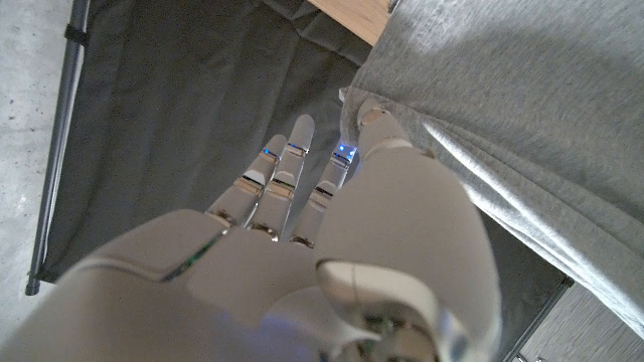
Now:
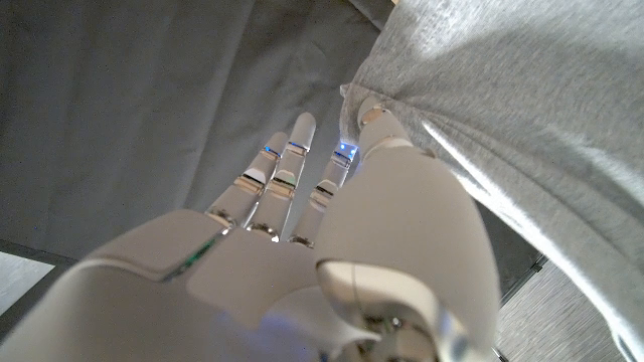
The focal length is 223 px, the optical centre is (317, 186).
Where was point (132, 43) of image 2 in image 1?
[194, 116]
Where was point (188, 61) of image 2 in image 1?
[235, 124]
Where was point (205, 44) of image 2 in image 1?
[248, 110]
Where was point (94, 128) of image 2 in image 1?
[162, 182]
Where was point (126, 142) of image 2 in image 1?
[185, 191]
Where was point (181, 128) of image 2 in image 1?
[229, 176]
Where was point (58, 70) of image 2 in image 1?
[140, 142]
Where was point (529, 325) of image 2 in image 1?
[579, 349]
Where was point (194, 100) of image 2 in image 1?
[239, 153]
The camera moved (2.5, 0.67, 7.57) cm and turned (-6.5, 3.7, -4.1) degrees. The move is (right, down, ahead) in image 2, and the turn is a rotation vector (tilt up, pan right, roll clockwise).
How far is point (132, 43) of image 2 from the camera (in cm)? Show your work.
Same point in image 1: (194, 116)
Lens distortion: small, but non-square pixels can throw off triangulation
Estimated depth ≈ 38.1 cm
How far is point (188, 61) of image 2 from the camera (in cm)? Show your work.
Same point in image 1: (235, 124)
Lens distortion: small, but non-square pixels can throw off triangulation
Estimated depth ≈ 40.2 cm
